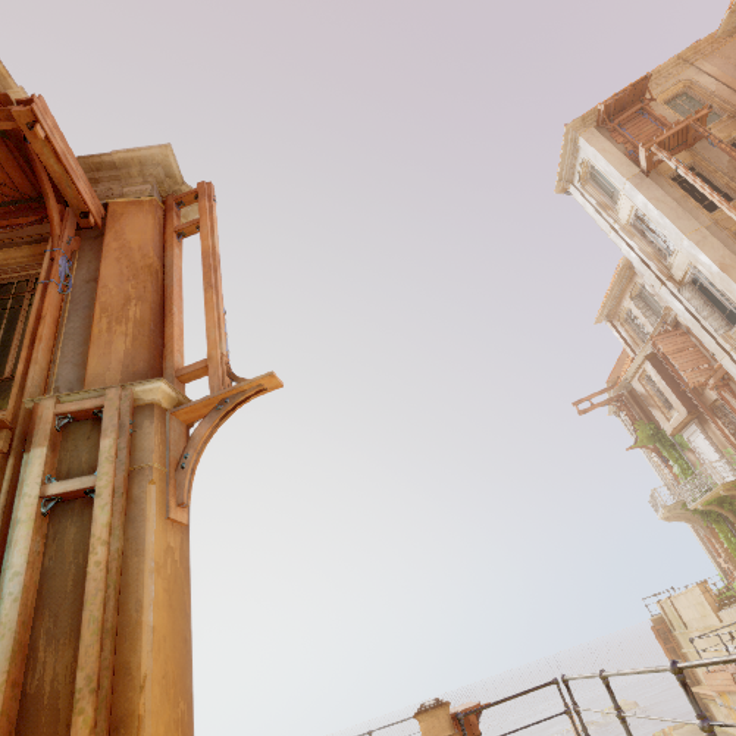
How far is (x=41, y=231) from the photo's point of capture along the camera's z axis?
732cm

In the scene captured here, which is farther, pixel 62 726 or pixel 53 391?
pixel 53 391

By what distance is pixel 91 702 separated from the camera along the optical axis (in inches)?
140

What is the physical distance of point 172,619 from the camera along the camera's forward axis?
4.34 metres

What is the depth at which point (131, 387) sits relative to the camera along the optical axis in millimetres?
5150

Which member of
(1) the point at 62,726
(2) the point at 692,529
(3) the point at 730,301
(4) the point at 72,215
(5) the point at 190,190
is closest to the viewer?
(1) the point at 62,726

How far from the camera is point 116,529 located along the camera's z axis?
14.0ft

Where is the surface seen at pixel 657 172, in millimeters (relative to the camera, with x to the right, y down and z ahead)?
(12214, -8321, 18835)

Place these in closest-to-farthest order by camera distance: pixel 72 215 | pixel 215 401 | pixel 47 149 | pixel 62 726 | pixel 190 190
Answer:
pixel 62 726
pixel 215 401
pixel 47 149
pixel 72 215
pixel 190 190

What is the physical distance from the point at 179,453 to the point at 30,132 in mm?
4577

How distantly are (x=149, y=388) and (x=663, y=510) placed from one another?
31350 millimetres

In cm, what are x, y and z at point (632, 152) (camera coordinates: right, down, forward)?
(1161, -956, 1956)

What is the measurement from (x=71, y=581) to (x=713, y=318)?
2115 cm

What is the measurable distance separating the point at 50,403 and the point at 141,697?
9.22ft

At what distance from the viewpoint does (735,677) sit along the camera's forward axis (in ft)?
44.9

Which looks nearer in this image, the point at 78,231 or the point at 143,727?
the point at 143,727

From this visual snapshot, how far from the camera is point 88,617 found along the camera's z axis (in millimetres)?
3839

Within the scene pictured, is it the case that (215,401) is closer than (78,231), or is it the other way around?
(215,401)

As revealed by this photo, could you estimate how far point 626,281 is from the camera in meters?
27.7

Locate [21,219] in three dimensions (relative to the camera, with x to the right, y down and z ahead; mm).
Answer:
(-5055, -2216, 6889)

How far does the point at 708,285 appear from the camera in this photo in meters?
16.9

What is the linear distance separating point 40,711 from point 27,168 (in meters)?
6.46

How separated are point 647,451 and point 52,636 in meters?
37.5
